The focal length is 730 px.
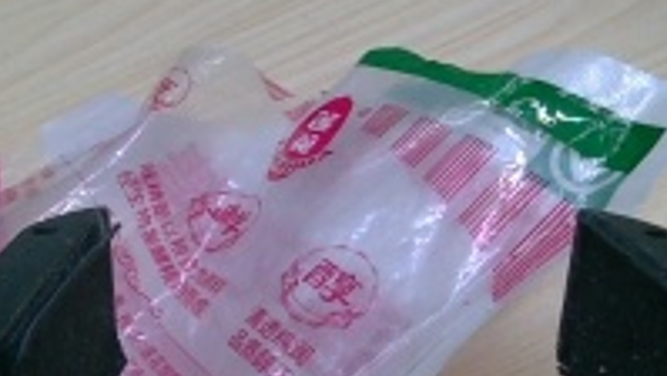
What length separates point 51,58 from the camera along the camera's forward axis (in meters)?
0.28

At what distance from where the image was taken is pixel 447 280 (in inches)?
5.67

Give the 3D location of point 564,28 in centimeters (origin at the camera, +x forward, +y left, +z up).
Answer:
(26.7, -8.1, 5.5)

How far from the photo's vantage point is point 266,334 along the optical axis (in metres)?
0.14

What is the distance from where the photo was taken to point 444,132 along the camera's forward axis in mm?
164

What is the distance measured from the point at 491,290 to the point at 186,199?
0.07m

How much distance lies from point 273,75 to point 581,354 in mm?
180

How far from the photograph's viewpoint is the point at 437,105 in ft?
0.56

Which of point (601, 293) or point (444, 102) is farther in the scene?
point (444, 102)

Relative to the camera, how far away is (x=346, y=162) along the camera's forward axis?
167 millimetres

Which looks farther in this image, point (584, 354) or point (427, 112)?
point (427, 112)

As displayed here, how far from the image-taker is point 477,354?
0.18m

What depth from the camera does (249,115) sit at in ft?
0.61

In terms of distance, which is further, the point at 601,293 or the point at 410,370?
the point at 410,370

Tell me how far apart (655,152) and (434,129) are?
0.04 meters

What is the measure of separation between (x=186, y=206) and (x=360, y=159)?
0.04 m

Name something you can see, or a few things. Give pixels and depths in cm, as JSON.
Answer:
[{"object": "crinkly plastic bag", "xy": [256, 293], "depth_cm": 14.9}]

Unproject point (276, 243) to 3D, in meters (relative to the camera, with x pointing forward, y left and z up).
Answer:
(0.156, 0.012, -0.012)
